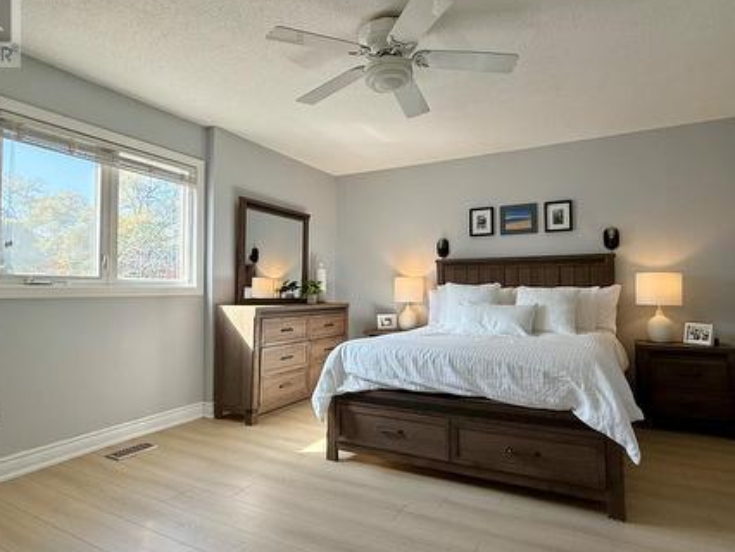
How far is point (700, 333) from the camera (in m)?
3.492
